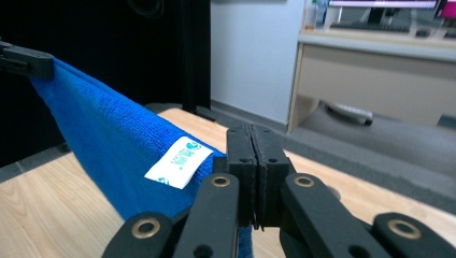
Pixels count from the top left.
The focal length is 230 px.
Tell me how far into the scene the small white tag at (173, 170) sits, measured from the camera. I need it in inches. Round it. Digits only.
4
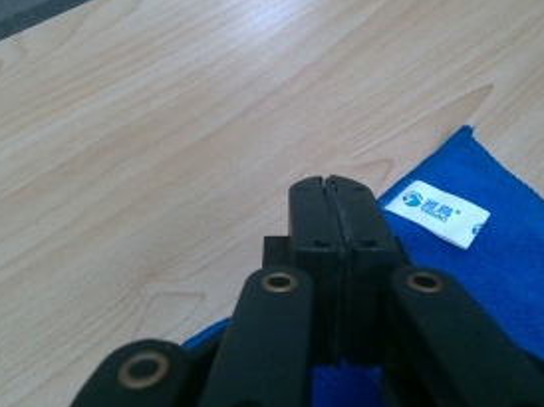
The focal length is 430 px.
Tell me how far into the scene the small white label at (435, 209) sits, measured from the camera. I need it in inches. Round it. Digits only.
7
